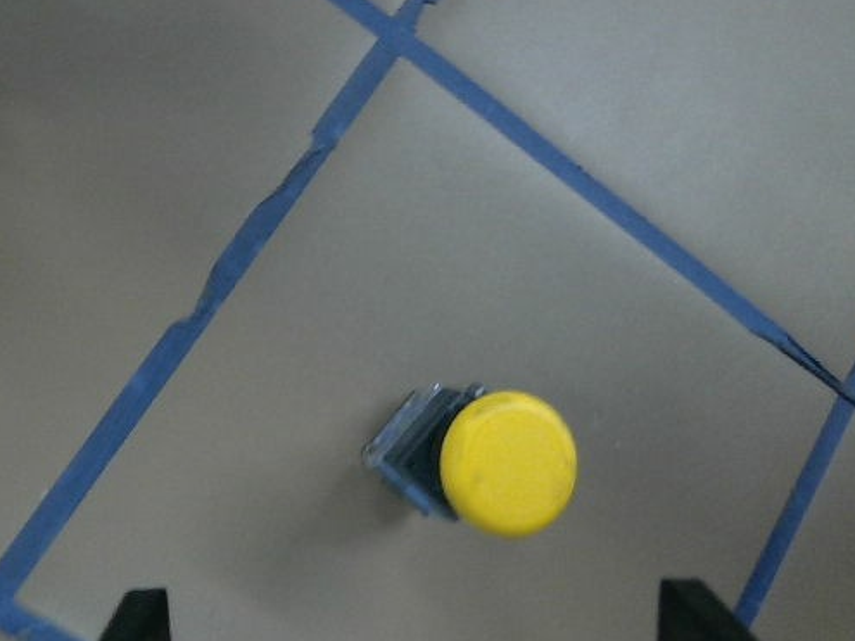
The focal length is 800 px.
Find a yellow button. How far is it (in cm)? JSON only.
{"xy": [508, 450], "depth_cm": 21.2}
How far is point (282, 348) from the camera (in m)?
0.279
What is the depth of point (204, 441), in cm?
26.9
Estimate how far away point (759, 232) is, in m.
0.338
